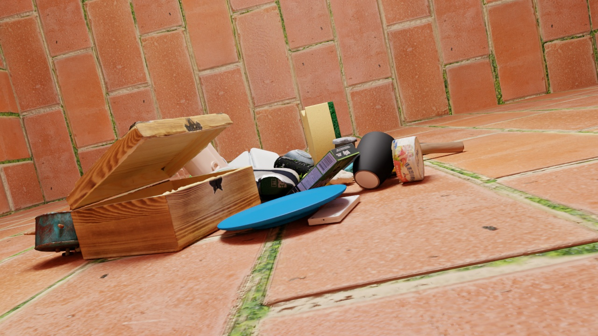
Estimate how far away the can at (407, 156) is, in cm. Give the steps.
Edge pixels: (405, 137), (410, 181)
True span ~ 8.6 cm
Span in the image = sqrt((410 - 405)**2 + (181 - 137)**2) = 44 px
Focal length ~ 430 px
Distance from the camera = focal length * true span / span in the image = 430 * 8.6 / 44 = 84.0 cm
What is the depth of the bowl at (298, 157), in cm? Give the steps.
Edge pixels: (283, 155), (314, 164)
True span ~ 9.0 cm
Span in the image = sqrt((314 - 283)**2 + (164 - 155)**2) = 32 px
Distance from the camera = focal length * true span / span in the image = 430 * 9.0 / 32 = 120.9 cm
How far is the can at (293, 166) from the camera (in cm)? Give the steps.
Edge pixels: (275, 161), (307, 172)
True span ~ 8.7 cm
Span in the image = sqrt((307 - 275)**2 + (172 - 161)**2) = 34 px
Distance from the camera = focal length * true span / span in the image = 430 * 8.7 / 34 = 110.0 cm
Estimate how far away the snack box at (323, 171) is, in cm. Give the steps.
Edge pixels: (293, 193), (351, 143)
True span ~ 15.1 cm
Span in the image = sqrt((351 - 293)**2 + (193 - 143)**2) = 77 px
Distance from the camera = focal length * true span / span in the image = 430 * 15.1 / 77 = 84.3 cm
